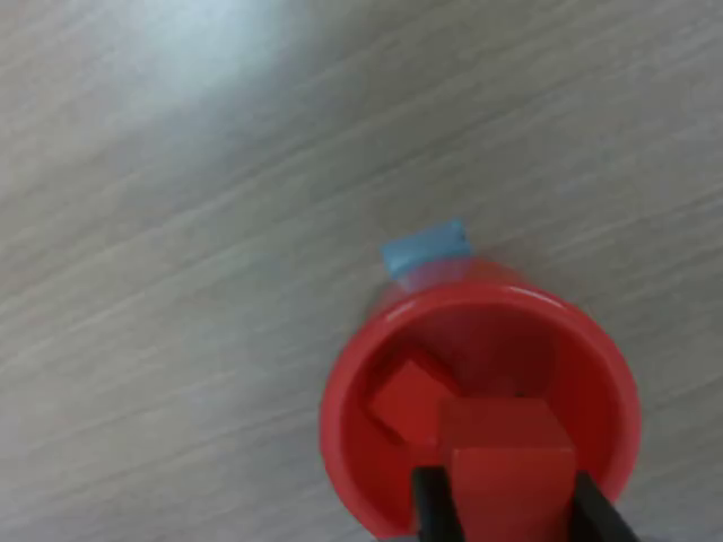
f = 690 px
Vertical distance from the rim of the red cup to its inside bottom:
70 millimetres
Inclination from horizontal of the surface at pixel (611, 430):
81°
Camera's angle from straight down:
14°
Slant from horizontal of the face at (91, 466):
0°
